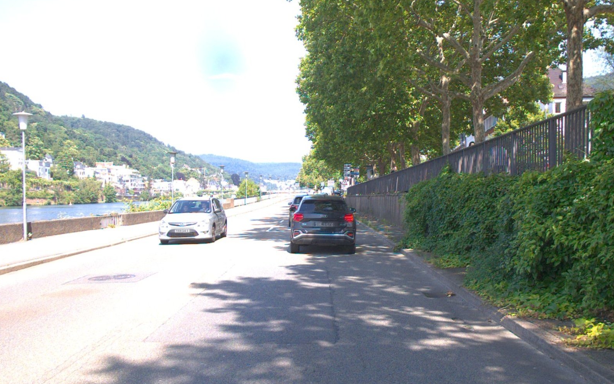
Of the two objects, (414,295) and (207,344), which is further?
(414,295)

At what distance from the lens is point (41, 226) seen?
2236 centimetres

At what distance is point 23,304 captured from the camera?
9.43m

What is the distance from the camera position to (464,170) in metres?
15.8

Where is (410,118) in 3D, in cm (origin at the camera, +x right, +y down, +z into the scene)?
(650, -439, 3923)

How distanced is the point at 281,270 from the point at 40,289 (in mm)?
4522

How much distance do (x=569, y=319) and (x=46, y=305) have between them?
7108 millimetres

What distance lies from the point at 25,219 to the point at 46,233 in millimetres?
1942

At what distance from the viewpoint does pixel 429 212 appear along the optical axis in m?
17.2

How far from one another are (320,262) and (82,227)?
14.8 metres

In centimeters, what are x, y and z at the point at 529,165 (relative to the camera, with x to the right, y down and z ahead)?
(399, -45, 1106)

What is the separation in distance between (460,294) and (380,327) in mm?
3138

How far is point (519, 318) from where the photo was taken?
24.1ft

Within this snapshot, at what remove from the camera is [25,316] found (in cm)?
835

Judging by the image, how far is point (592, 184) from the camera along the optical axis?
23.3 ft

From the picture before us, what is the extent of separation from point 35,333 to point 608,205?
6.56 meters

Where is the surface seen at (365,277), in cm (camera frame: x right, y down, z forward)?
(115, 160, 1223)

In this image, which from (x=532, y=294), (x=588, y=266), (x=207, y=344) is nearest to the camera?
(x=207, y=344)

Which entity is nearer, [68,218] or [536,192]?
[536,192]

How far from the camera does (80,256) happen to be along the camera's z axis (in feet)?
57.8

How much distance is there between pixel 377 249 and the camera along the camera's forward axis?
1837cm

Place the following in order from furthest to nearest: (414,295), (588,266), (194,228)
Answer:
1. (194,228)
2. (414,295)
3. (588,266)

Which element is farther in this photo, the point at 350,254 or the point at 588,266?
the point at 350,254
